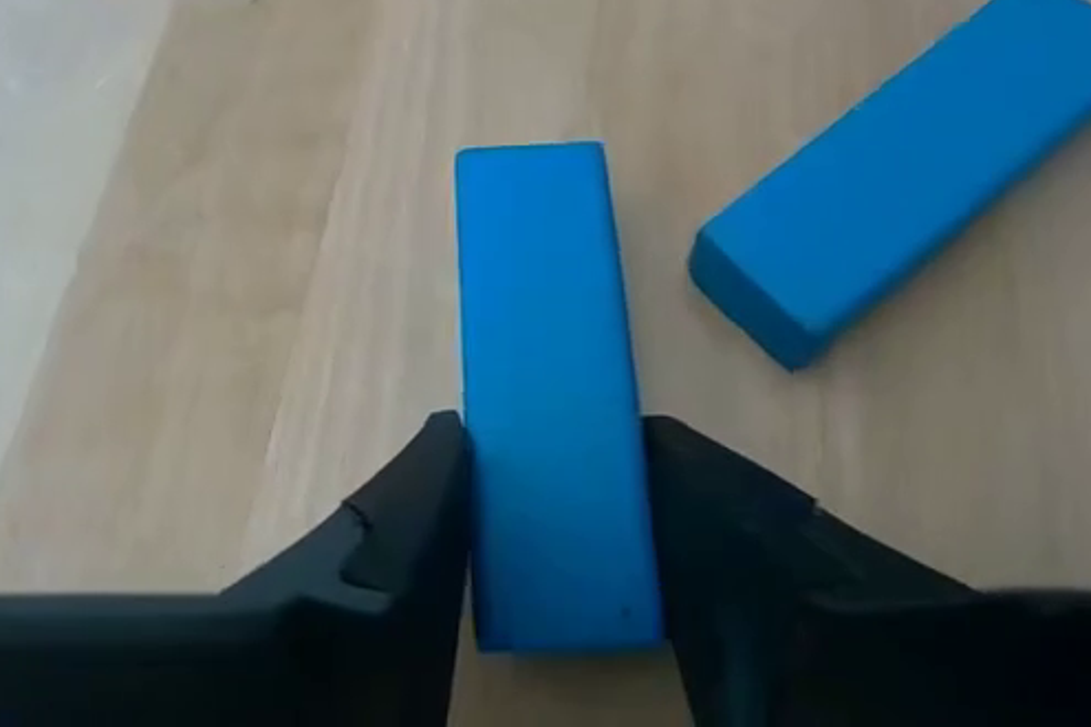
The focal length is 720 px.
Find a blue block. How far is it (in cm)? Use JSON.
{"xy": [869, 199], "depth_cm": 9.8}
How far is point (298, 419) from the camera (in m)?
0.112
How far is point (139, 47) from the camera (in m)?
0.145
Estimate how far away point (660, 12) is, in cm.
13.1
